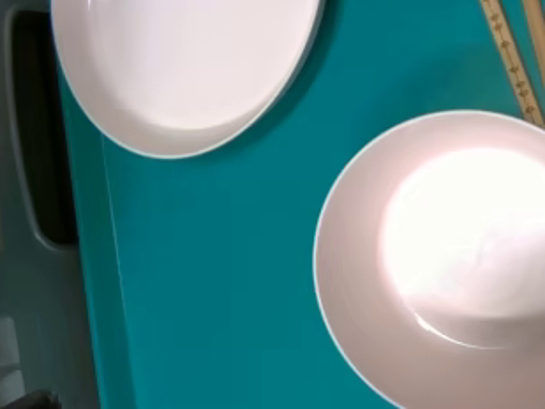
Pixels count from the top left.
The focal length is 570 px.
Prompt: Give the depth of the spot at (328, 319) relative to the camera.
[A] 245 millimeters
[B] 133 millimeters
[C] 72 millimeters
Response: [A]

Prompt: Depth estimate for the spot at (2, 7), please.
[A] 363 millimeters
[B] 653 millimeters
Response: [A]

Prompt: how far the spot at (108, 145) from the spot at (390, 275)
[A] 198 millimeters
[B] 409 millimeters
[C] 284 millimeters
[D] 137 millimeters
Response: [A]

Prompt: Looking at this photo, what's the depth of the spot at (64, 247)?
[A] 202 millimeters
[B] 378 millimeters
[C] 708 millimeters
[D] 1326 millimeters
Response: [B]

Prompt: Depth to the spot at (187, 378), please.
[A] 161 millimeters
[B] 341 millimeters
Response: [B]

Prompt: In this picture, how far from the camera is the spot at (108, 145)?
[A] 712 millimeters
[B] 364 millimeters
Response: [B]

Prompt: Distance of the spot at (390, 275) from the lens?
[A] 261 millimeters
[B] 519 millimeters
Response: [A]

